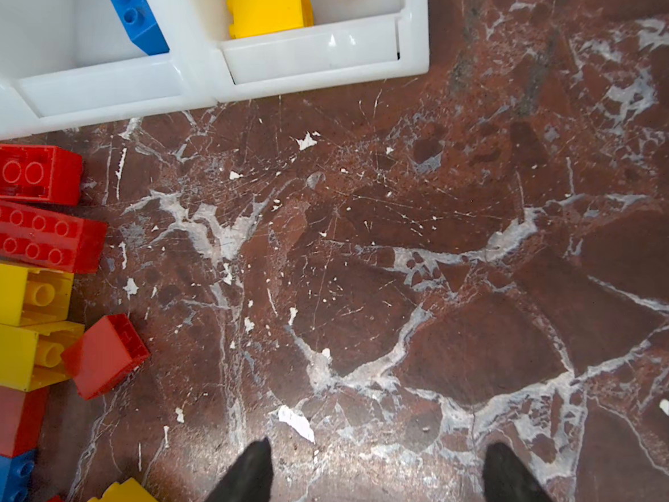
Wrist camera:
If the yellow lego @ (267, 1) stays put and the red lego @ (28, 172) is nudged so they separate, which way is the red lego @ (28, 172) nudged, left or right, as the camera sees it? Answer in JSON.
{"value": "left"}
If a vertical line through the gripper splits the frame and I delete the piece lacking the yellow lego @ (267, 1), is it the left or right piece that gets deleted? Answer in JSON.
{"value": "right"}
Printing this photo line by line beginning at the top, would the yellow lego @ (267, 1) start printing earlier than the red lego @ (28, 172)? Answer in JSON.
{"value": "yes"}
